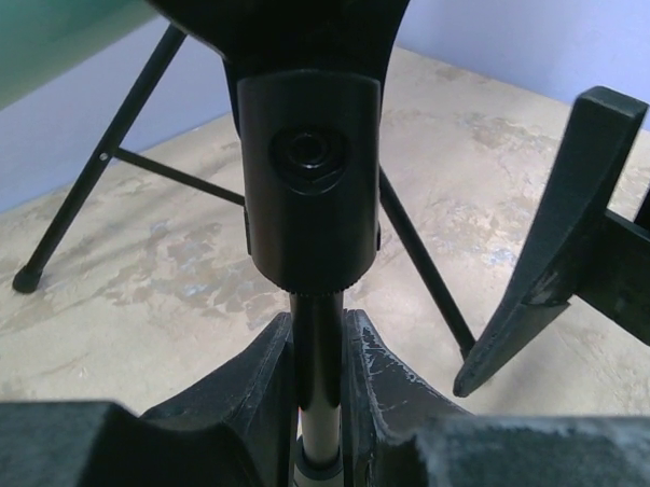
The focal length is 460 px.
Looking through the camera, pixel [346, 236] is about 8.2 cm away.
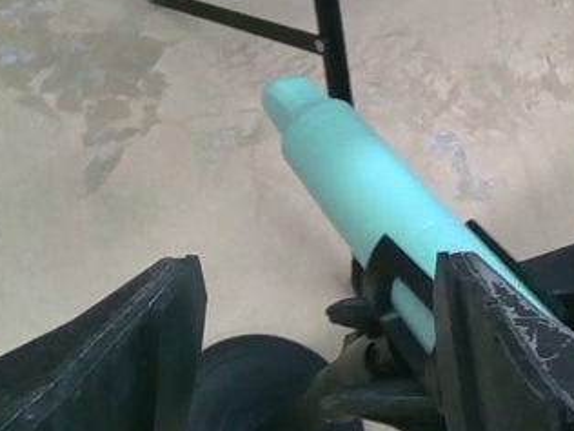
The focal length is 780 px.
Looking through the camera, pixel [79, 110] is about 46.8 cm away.
